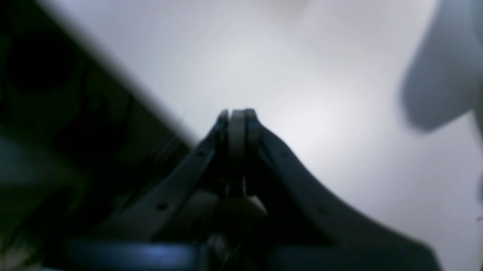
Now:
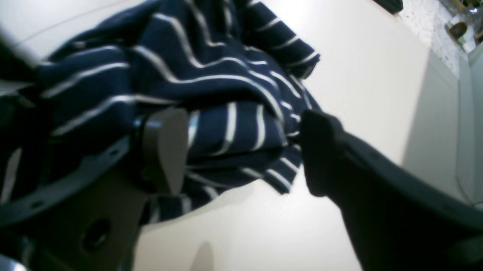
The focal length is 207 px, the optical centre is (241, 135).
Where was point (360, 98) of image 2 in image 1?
out of view
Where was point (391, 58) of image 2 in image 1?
out of view
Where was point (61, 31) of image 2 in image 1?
out of view
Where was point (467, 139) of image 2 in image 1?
out of view
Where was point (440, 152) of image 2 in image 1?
out of view
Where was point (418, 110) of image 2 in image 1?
out of view
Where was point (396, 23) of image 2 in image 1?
out of view
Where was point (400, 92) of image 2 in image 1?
out of view
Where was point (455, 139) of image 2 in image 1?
out of view
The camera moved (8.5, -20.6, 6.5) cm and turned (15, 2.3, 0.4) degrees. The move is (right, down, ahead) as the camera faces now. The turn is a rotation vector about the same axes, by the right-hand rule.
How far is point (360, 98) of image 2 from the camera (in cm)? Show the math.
In image 1: out of view, so can't triangulate
Depth ≈ 33.4 cm
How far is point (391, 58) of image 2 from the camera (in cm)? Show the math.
In image 1: out of view, so can't triangulate
Depth ≈ 41.2 cm
